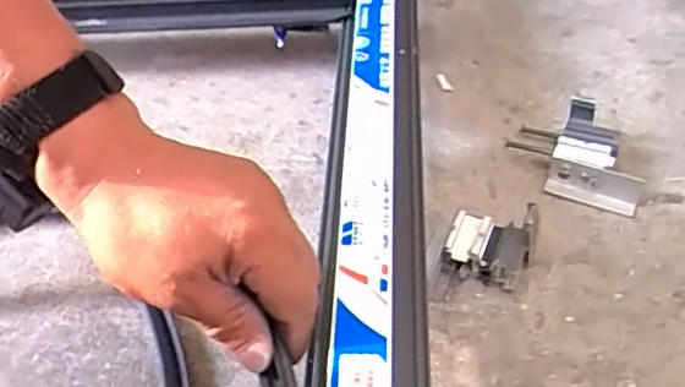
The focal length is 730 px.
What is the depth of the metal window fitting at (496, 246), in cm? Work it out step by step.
Edge pixels: (443, 246), (535, 246)
True size ≈ 6.2 cm
Apparent size = 535 - 443 = 92 px
Depth = focal length × true size / apparent size = 730 × 6.2 / 92 = 49.2 cm
